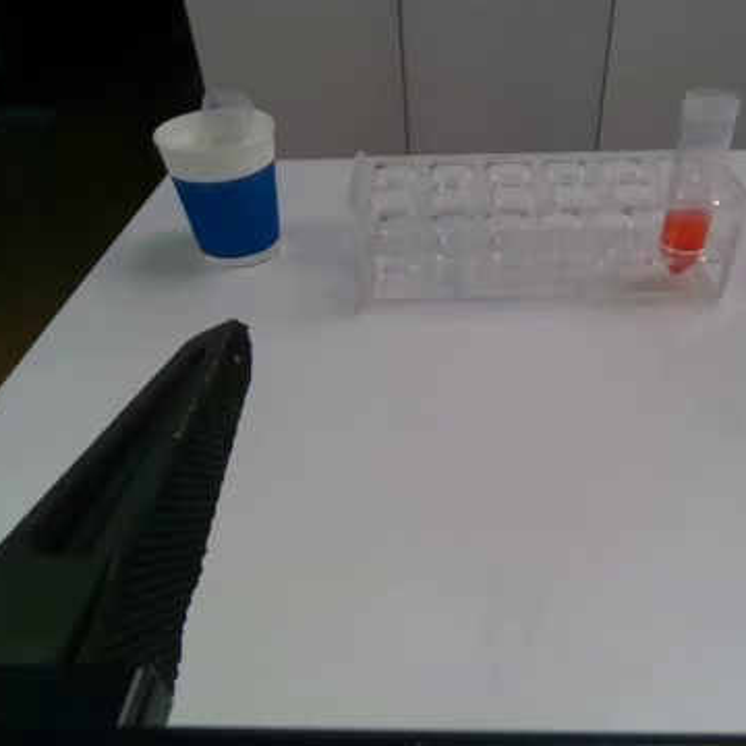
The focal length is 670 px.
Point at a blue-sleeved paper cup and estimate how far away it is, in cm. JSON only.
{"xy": [220, 173], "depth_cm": 42.9}
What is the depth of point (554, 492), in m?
0.319
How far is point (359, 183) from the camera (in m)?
0.414
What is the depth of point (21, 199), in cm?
230.7
